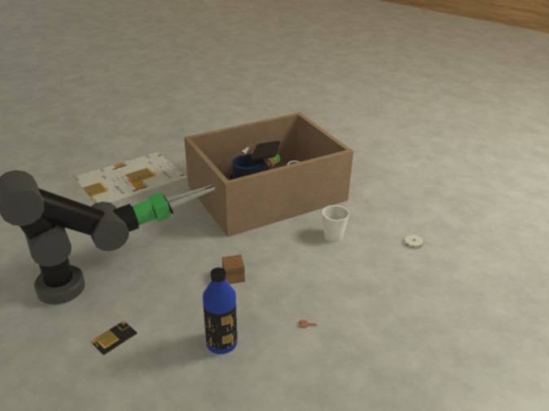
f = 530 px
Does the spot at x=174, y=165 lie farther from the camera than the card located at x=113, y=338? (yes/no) Yes
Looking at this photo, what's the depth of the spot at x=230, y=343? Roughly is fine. Close to 112 cm.
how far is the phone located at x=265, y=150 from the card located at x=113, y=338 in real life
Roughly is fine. Roughly 71 cm.
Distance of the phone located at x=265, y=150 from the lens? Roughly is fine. About 159 cm from the camera.
